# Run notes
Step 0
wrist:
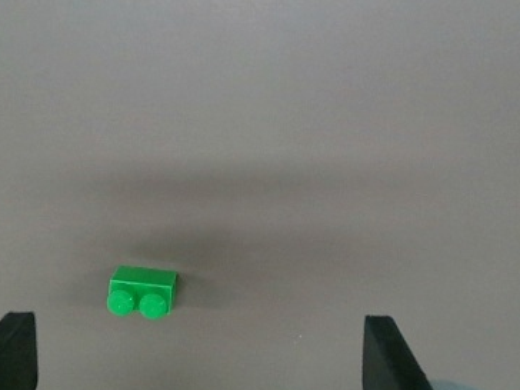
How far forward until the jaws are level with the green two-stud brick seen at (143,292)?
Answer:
~37.0 centimetres
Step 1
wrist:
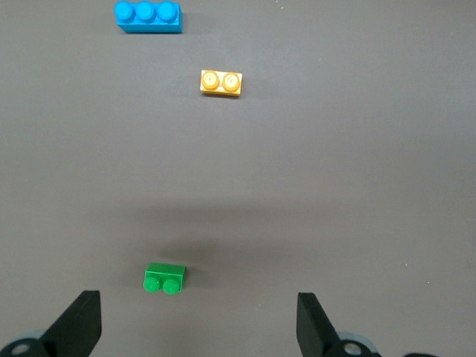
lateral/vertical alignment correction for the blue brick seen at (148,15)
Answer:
Left by 9.5 centimetres, then up by 26.2 centimetres
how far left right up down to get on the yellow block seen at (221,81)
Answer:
Right by 1.0 centimetres, then up by 17.0 centimetres
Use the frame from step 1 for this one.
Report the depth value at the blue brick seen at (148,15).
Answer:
~47.8 centimetres
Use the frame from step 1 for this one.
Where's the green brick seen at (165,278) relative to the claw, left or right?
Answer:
Left
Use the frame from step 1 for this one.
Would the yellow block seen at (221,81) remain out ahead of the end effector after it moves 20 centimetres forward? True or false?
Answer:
True
